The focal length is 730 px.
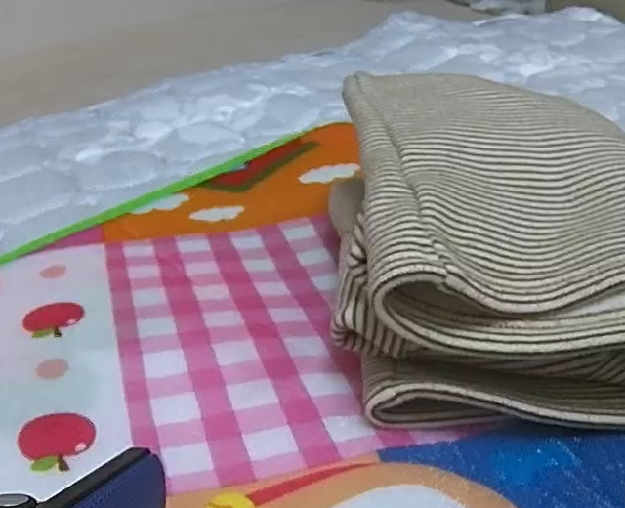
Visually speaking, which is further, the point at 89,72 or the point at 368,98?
the point at 89,72

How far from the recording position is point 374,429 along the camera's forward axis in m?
0.257

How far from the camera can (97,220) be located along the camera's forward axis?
16.25 inches

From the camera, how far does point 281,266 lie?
36.7cm

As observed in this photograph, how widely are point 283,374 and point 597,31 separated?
681 millimetres

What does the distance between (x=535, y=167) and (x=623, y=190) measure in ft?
0.126

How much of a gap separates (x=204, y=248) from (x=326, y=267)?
0.066 meters

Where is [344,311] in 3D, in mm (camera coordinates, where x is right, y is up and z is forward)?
(11, -21, 264)

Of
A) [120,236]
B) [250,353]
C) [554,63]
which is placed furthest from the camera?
[554,63]

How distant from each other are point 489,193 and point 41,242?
0.248 metres

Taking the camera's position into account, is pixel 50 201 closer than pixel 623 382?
No

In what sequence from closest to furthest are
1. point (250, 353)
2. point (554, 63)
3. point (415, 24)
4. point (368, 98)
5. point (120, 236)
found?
point (250, 353), point (368, 98), point (120, 236), point (554, 63), point (415, 24)

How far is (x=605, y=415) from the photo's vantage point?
0.811ft

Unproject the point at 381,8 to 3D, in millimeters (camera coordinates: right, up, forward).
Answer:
(144, 544, 1558)

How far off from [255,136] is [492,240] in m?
0.307

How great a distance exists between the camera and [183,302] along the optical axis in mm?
330

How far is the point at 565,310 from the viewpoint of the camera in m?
0.245

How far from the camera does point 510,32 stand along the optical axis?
2.602 ft

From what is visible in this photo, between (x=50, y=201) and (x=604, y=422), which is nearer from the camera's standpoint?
(x=604, y=422)

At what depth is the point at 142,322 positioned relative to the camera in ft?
1.028

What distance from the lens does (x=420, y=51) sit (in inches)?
27.67

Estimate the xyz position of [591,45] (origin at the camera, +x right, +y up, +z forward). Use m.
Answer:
(0.304, 0.235, 0.749)

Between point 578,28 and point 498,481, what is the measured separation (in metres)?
0.698
